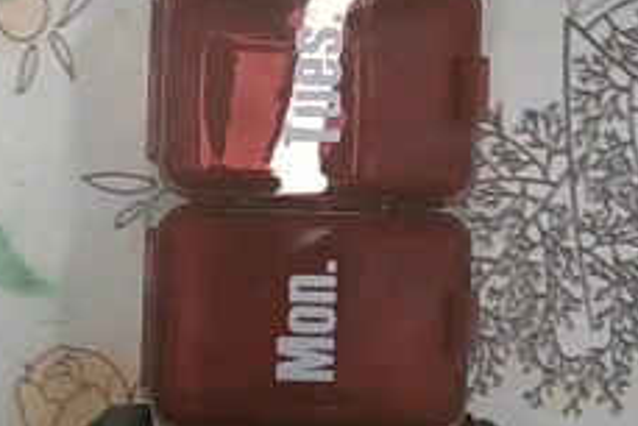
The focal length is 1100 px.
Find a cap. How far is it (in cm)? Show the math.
Position in the image: (302, 87)
Edge pixels: (150, 78), (482, 94)
Size in pixels = sqrt((482 - 150)^2 + (94 - 78)^2) = 332 px
Real size: about 4.0 cm
Distance from the camera = focal length * real size / size in pixels = 1100 * 4.0 / 332 = 13.3 cm
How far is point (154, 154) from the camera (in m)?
0.131
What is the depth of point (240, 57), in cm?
12.8
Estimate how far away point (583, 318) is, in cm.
17.8
